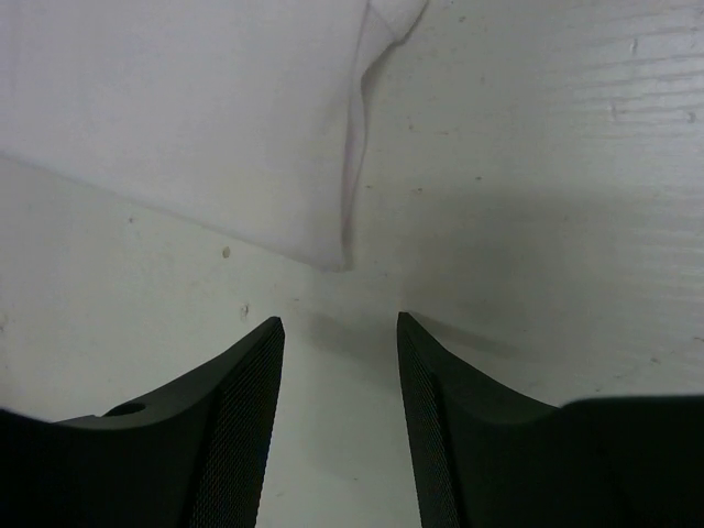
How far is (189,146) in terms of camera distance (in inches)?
7.54

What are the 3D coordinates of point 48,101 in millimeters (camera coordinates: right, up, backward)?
(-174, 95, -244)

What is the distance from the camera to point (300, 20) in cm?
15.1

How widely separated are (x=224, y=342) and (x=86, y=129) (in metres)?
0.140

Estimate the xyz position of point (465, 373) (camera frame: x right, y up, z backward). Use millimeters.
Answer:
(24, -23, -93)

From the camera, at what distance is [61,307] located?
0.922ft

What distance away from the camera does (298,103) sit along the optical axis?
0.158 m

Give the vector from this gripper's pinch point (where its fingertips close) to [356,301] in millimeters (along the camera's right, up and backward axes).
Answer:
(6, 7, -11)

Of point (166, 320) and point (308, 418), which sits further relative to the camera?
point (166, 320)

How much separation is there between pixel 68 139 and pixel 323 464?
0.222 m

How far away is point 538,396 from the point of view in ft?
0.434

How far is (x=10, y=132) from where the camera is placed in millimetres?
274

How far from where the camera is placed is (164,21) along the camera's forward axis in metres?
0.186

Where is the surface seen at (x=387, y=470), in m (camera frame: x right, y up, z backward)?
(0.013, -0.079, -0.167)

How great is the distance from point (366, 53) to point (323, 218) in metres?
0.058

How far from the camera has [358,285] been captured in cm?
15.9

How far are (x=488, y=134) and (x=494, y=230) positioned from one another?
1.11 inches

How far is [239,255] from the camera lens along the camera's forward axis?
0.188 metres

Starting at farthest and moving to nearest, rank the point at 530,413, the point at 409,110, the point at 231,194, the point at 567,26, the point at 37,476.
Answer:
the point at 231,194
the point at 409,110
the point at 567,26
the point at 530,413
the point at 37,476

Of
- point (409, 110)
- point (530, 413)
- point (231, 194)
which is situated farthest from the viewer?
point (231, 194)

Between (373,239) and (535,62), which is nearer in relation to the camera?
(535,62)

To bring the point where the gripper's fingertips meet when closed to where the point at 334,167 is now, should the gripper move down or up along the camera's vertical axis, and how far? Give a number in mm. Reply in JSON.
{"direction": "up", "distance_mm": 55}

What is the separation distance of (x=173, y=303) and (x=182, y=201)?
5.3 centimetres

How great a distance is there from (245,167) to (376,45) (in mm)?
71

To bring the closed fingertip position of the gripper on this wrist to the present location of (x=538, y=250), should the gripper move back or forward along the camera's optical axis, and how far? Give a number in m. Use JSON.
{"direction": "back", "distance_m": 0.024}

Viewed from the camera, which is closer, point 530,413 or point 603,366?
point 530,413

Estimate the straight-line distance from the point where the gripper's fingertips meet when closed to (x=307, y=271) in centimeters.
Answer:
3.1
